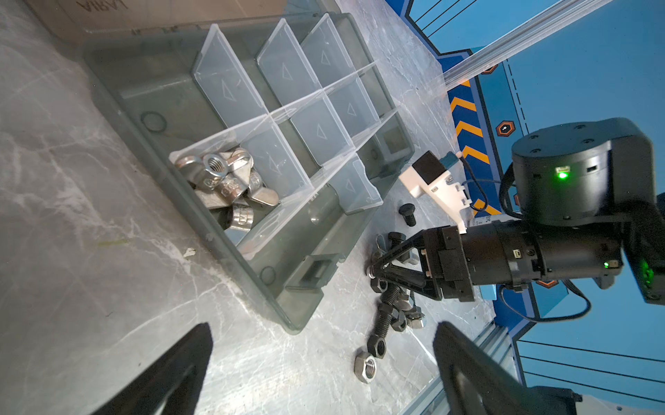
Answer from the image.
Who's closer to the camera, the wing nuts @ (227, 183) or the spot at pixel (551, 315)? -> the wing nuts @ (227, 183)
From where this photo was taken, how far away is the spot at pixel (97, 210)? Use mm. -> 142 millimetres
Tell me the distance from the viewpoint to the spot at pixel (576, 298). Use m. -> 0.55 metres
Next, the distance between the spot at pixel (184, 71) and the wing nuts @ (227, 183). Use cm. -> 9 centimetres
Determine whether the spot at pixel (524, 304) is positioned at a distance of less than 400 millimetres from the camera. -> no
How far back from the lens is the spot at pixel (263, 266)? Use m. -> 0.20 metres
